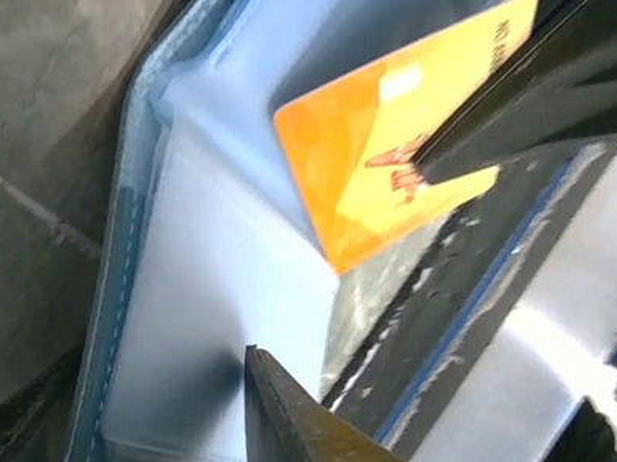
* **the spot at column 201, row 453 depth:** 0.148 m
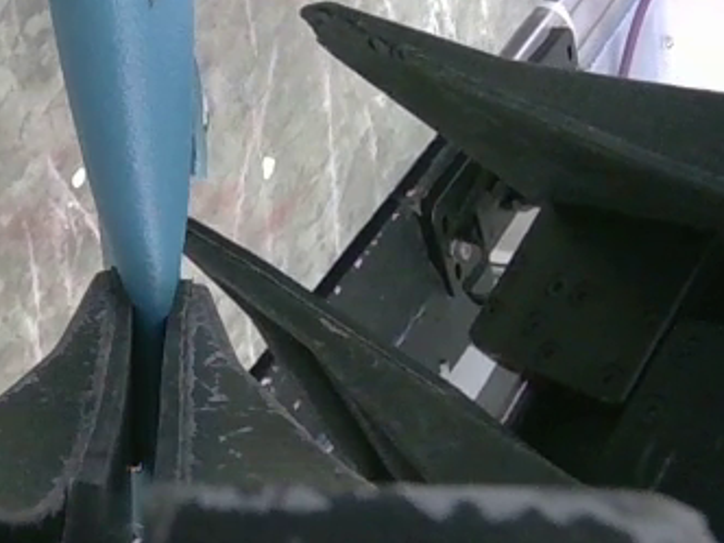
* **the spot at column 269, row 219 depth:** 0.423 m
